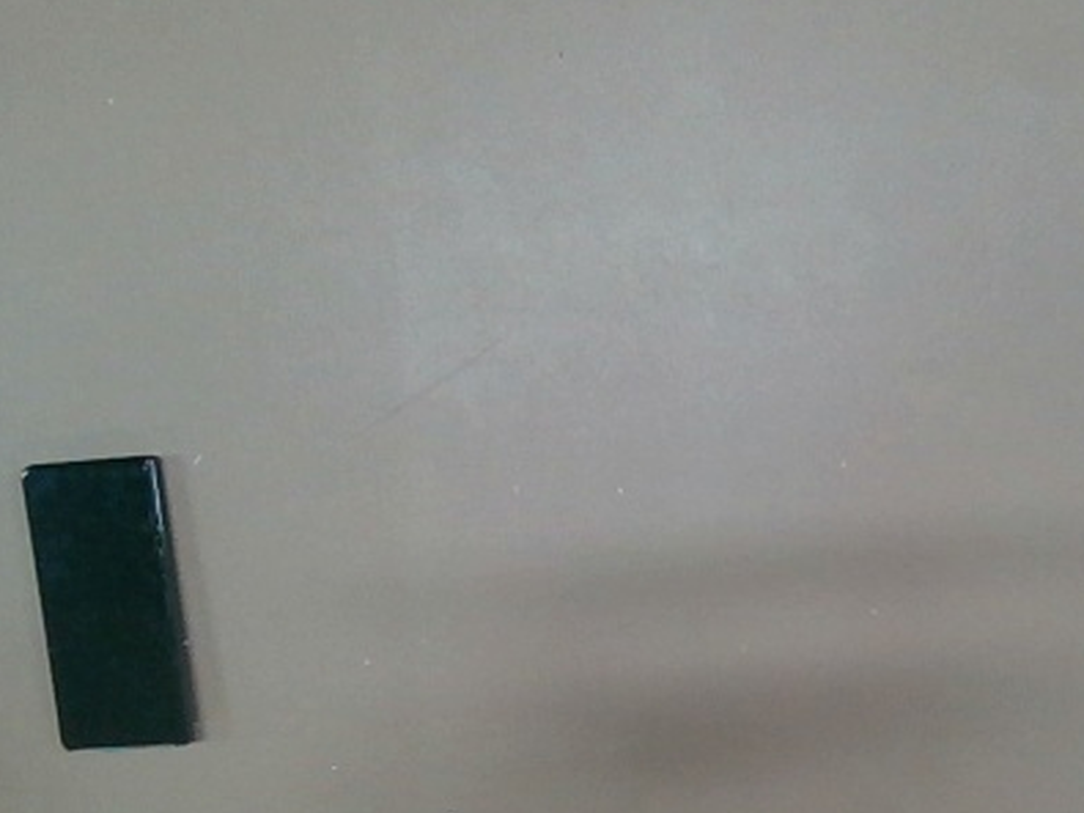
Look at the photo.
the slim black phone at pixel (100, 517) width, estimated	8 centimeters.
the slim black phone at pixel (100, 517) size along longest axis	16 centimeters.
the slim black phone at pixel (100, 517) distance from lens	56 centimeters.
